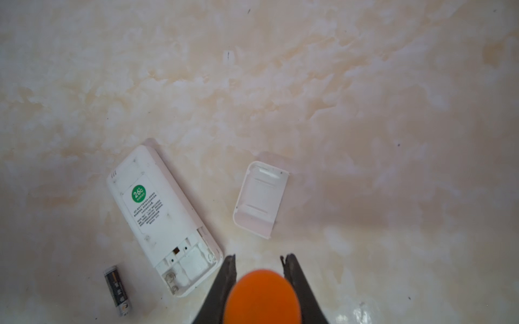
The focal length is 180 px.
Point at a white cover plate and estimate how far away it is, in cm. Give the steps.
Position in the image: (261, 199)
Edge pixels: (239, 192), (280, 205)
Span in pixels = sqrt((280 - 239)^2 + (205 - 192)^2) = 43 px
Actual span: about 3.7 cm
Depth = focal length * actual span / span in pixels = 180 * 3.7 / 43 = 15.5 cm
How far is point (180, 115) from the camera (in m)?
0.186
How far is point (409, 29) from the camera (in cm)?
15.8
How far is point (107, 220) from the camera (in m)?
0.187
